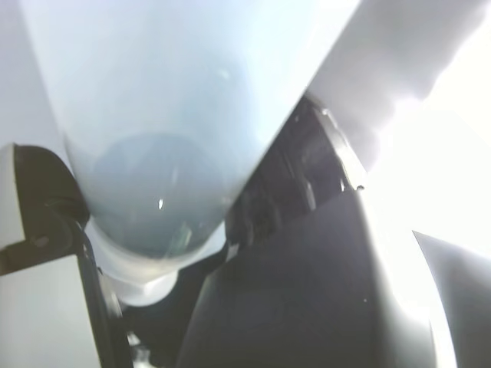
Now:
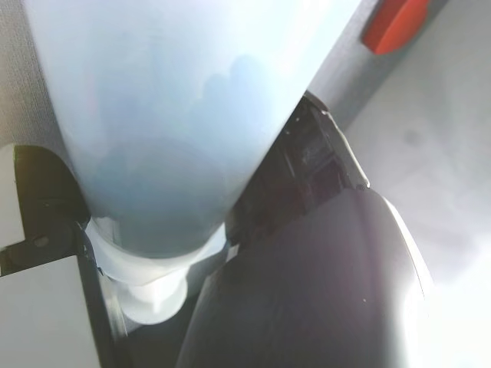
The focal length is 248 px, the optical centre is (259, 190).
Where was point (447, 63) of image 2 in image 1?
out of view
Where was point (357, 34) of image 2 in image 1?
out of view
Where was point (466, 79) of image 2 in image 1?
out of view
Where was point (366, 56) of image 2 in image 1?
out of view
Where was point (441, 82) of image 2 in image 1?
out of view
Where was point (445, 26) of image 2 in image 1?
out of view
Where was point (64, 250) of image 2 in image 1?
on the gripper
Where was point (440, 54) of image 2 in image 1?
out of view
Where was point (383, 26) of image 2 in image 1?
out of view
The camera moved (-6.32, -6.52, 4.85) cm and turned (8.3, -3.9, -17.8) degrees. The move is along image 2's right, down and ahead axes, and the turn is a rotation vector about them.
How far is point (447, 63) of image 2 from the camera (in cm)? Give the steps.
In image 1: out of view, so can't triangulate
Depth by eye ~ 24.1 cm
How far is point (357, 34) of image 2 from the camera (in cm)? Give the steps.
In image 1: out of view, so can't triangulate
Depth by eye ~ 18.9 cm
